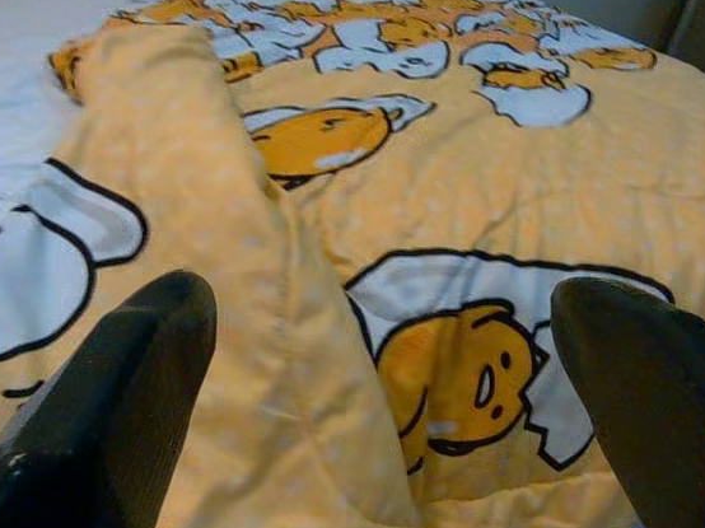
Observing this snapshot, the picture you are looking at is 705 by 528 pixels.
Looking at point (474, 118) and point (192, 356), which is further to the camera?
point (474, 118)

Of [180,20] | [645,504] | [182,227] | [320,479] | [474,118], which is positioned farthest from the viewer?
[180,20]

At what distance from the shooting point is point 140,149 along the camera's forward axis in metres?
0.370

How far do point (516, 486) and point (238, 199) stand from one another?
11.72 inches

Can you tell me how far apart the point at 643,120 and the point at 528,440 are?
1.123 ft

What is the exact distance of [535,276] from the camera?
376mm

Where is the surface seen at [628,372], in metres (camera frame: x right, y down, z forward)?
(0.043, 0.017, 0.082)

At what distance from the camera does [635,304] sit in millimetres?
84

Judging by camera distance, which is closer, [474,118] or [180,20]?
[474,118]

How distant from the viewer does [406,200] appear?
0.394 meters

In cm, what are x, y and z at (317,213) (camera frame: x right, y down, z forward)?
(-2.6, -3.7, 38.0)

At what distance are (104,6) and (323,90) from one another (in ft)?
2.025

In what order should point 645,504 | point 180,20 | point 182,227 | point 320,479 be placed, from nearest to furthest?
point 645,504, point 320,479, point 182,227, point 180,20

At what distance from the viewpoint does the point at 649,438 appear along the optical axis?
0.077 metres

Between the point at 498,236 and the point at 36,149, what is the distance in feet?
1.349

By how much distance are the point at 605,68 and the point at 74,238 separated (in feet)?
2.070

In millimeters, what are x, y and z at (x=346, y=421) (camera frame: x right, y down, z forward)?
(-4, 93, 306)

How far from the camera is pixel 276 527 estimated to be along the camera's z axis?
271 mm

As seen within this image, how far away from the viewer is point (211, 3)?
89.2 centimetres

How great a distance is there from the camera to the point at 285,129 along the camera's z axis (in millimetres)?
463

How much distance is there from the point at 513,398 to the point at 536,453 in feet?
0.176

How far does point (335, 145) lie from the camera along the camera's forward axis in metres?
0.441

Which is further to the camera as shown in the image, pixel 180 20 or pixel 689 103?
pixel 180 20
